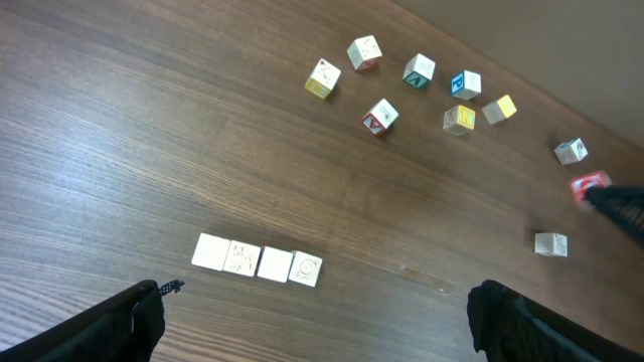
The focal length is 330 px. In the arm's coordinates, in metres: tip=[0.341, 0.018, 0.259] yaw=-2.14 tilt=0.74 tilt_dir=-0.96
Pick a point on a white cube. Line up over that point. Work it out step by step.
White cube: pixel (307, 262)
Where the gripper would land: (241, 265)
Gap right in the picture: about 0.067 m
Gap up in the picture: about 0.003 m
Picture right, in the arm's axes = (cos(yaw), sin(yaw)) = (cos(-2.14), sin(-2.14)) = (-0.539, -0.842)
Picture up, in the arm's axes = (-sin(yaw), cos(yaw)) = (0.842, -0.539)
Move = gap right * picture right + gap up * picture up = 0.067 * (-0.539, -0.842) + 0.003 * (0.842, -0.539) = (-0.034, -0.058) m
Target = tip + move = (0.341, 0.018) + (-0.034, -0.058) = (0.307, -0.040) m
Distance to move = sqrt((-0.034)^2 + (-0.058)^2) = 0.067 m
Already lined up (within 0.02 m)? 0.067 >= 0.02, so no
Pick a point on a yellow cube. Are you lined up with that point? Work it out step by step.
Yellow cube: pixel (459, 116)
Where the gripper would land: (241, 265)
Gap right in the picture: about 0.283 m
Gap up in the picture: about 0.199 m
Picture right, in the arm's axes = (cos(yaw), sin(yaw)) = (cos(-2.14), sin(-2.14)) = (-0.539, -0.842)
Picture up, in the arm's axes = (-sin(yaw), cos(yaw)) = (0.842, -0.539)
Move = gap right * picture right + gap up * picture up = 0.283 * (-0.539, -0.842) + 0.199 * (0.842, -0.539) = (0.015, -0.346) m
Target = tip + move = (0.341, 0.018) + (0.015, -0.346) = (0.356, -0.328) m
Distance to move = sqrt(0.015^2 + (-0.346)^2) = 0.346 m
Lined up (within 0.02 m)? 0.346 >= 0.02, so no
